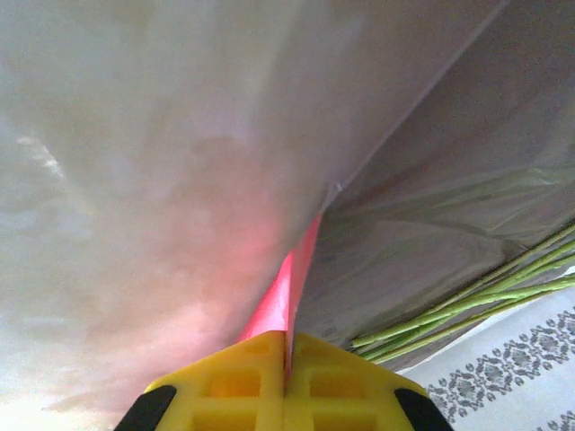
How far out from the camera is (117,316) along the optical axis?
90 millimetres

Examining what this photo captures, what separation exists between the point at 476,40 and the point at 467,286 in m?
0.183

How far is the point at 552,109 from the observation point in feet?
0.336

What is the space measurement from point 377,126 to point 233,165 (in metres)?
0.032

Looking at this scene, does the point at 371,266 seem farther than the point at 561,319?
No

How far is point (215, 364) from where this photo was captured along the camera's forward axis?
0.072 metres

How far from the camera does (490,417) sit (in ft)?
2.064

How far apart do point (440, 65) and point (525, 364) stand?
78.8 centimetres

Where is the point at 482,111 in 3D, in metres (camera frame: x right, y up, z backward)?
(0.051, 0.027, -0.089)

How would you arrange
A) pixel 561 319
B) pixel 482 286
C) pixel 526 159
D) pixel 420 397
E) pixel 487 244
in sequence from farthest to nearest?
pixel 561 319
pixel 482 286
pixel 487 244
pixel 526 159
pixel 420 397

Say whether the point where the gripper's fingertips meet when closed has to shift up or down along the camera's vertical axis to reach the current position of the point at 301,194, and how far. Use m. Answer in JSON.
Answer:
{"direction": "up", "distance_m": 0.040}

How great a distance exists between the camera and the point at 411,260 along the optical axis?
14.9cm

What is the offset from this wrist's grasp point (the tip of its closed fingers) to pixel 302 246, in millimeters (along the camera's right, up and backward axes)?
(5, 27, -4)

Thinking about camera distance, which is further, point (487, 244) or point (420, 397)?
point (487, 244)

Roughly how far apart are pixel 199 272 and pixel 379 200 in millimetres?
54

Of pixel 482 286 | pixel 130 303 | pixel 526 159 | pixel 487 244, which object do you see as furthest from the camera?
pixel 482 286

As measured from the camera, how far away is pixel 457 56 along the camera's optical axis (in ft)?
0.227

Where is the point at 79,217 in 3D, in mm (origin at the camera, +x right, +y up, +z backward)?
(-35, 0, -60)

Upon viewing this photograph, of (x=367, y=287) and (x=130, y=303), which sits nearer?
(x=130, y=303)

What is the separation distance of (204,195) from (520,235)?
0.603ft

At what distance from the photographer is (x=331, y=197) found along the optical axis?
0.089 m

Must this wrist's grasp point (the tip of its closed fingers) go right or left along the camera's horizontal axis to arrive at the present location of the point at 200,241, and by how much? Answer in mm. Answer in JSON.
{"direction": "left", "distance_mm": 19}

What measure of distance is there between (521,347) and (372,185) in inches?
30.30

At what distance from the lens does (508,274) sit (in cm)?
21.9

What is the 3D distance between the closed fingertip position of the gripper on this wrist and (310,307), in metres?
0.050

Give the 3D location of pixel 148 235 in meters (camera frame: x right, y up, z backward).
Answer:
(-0.027, -0.003, -0.071)

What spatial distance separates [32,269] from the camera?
65mm
